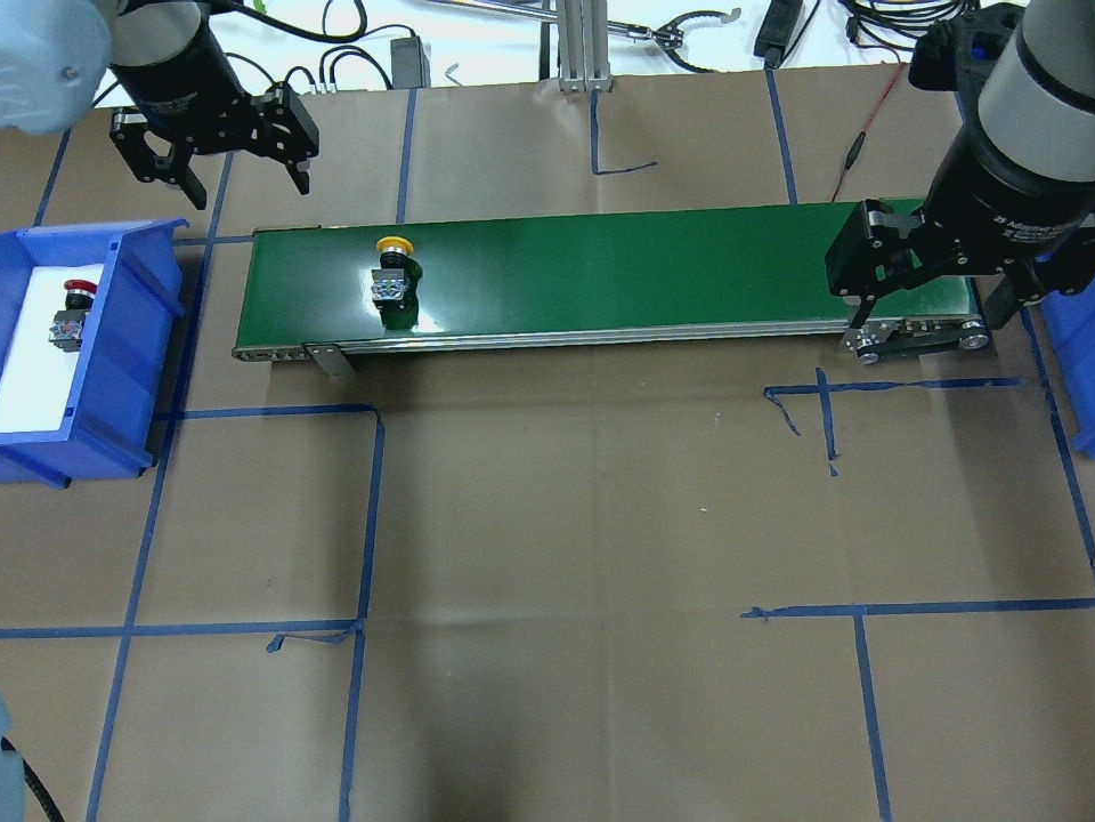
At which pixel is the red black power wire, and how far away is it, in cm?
(854, 151), 100.3 cm
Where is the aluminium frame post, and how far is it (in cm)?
(583, 27), 97.8 cm
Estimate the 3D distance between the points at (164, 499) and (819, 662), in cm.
70.3
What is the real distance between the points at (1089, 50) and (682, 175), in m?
0.72
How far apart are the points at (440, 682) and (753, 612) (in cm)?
31.2
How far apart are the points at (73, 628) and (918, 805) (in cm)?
83.0
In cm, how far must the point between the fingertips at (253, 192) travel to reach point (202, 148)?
7.0
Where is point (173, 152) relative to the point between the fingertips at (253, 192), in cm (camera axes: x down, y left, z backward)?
-1.2, 3.3, 7.3
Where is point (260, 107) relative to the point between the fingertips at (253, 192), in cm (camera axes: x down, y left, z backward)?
-4.2, -4.1, 8.7
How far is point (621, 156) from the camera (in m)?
1.03
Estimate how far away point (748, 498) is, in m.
0.83
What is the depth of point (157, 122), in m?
0.58
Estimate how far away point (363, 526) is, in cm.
83.9
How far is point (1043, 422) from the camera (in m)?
0.84
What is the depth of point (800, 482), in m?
0.83
